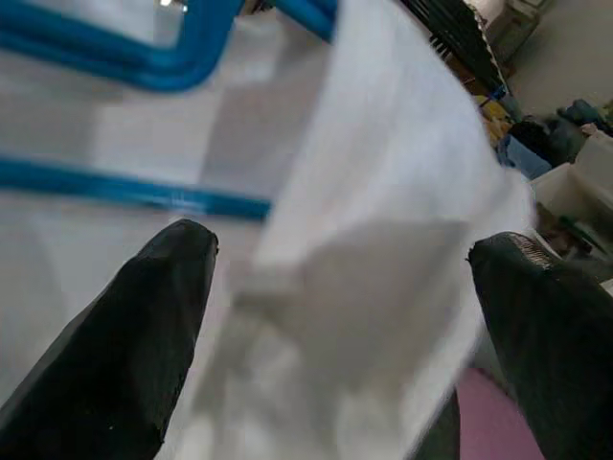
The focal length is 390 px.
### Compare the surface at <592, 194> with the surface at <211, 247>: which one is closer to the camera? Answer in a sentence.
Of the two, the surface at <592, 194> and the surface at <211, 247>, the one nearest the camera is the surface at <211, 247>.

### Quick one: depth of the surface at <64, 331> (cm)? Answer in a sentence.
The surface at <64, 331> appears at a camera distance of 6.5 centimetres.

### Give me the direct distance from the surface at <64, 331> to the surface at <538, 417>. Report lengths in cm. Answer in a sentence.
The direct distance between the surface at <64, 331> and the surface at <538, 417> works out to 8.9 centimetres.

